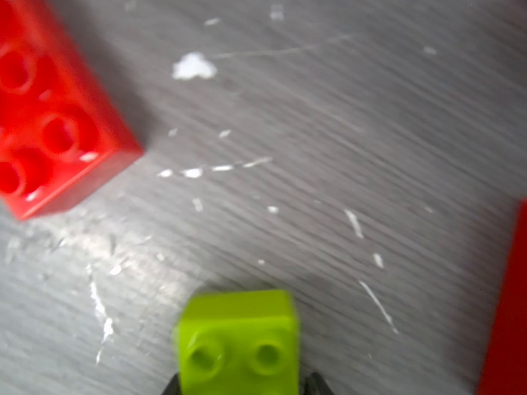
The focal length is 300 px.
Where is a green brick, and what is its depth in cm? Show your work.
Location: (239, 330)
Edges: (181, 385), (298, 384)
Span in the image = √((298 - 181)² + (385 - 384)²) = 117 px
Physical span ≈ 3.1 cm
Distance from the camera = focal length × physical span / span in the image = 300 × 3.1 / 117 = 7.9 cm
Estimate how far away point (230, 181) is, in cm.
8.8
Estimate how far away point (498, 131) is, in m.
0.084
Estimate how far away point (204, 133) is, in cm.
8.7
